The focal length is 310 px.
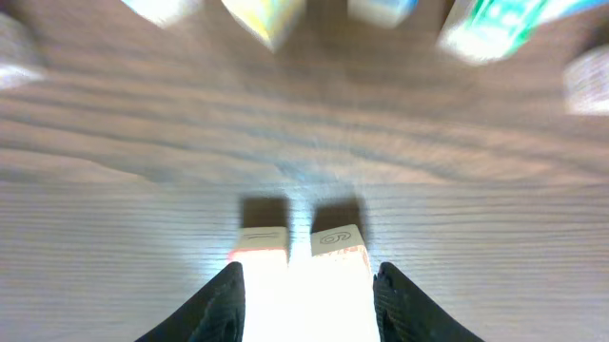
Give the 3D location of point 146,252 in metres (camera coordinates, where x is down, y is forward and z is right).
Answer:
(0.051, 0.193, -0.101)

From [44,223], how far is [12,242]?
24mm

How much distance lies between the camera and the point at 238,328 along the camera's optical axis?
8.9cm

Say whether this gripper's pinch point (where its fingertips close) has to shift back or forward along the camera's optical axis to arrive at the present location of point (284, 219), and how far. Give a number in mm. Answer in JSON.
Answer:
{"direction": "forward", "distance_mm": 95}

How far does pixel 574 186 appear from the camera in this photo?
189 millimetres

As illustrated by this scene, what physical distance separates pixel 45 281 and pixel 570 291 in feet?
1.130

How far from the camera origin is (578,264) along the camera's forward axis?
20.1cm

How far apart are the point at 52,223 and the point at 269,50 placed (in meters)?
0.168

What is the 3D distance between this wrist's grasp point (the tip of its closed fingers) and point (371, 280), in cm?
8.5

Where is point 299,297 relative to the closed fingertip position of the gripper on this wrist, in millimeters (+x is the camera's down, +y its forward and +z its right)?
(49, 107, -4)

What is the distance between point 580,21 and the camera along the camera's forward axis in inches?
6.62

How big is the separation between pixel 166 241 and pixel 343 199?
0.370ft

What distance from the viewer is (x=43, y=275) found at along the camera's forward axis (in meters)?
0.195

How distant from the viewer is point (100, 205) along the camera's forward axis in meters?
0.185

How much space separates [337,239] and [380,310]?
0.094 metres

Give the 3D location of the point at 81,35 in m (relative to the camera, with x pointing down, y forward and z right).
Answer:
(-0.073, 0.164, -0.121)

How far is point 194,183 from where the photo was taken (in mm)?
184

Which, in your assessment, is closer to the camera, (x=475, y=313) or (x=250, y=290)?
(x=250, y=290)

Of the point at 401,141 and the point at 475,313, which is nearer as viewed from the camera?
the point at 401,141

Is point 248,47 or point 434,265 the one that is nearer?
point 248,47

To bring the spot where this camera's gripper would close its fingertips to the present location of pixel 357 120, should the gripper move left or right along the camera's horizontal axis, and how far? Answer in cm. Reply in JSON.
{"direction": "right", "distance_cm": 3.0}

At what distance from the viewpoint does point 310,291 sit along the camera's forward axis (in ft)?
0.659

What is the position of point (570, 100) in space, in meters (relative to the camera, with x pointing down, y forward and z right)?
(-0.041, 0.177, 0.153)

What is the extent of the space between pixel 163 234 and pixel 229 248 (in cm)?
4.2

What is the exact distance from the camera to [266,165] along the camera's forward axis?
0.182m
